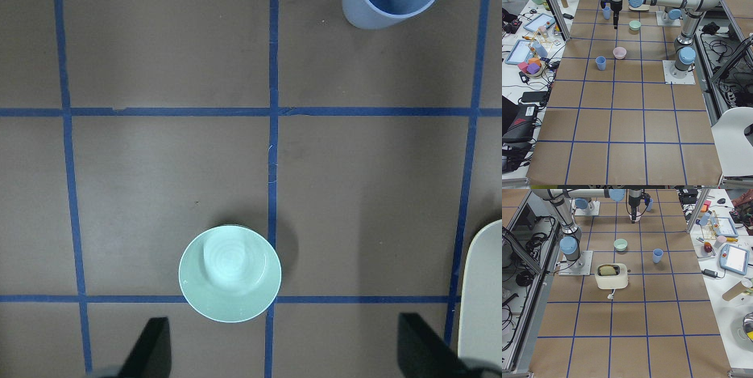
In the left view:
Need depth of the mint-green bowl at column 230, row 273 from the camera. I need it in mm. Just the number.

482

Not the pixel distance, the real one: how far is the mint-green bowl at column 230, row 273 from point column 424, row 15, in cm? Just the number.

38.2

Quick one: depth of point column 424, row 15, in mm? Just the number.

420

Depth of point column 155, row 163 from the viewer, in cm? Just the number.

45.5

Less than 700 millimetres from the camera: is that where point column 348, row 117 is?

Yep

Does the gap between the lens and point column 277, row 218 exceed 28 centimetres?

Yep

